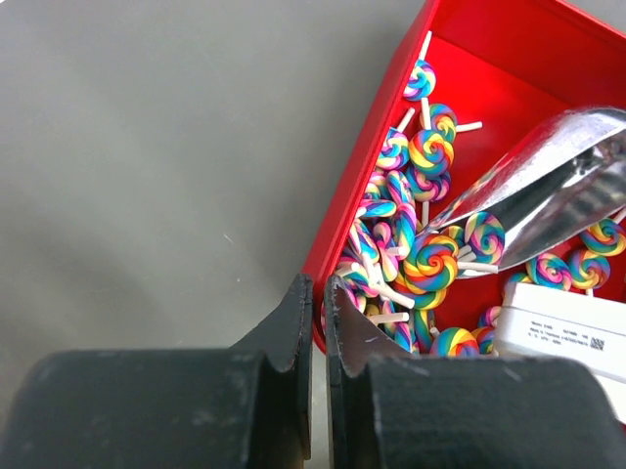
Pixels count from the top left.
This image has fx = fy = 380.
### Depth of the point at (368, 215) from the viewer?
From where the picture was taken, the point at (368, 215) is about 19.1 cm away.

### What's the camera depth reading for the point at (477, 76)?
The point at (477, 76) has a depth from the camera of 22.6 cm.

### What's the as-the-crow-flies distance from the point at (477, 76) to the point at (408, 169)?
The point at (477, 76) and the point at (408, 169) are 7.8 cm apart.

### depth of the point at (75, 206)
From the viewpoint of this photo, the point at (75, 206) is 20.0 cm away.

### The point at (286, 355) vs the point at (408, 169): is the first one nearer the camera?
Yes.

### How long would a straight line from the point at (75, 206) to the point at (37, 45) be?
The distance separating the point at (75, 206) and the point at (37, 45) is roughly 8.8 cm.

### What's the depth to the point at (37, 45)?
The point at (37, 45) lies at roughly 20.0 cm from the camera.

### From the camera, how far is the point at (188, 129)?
In camera coordinates, the point at (188, 129) has a depth of 20.7 cm.

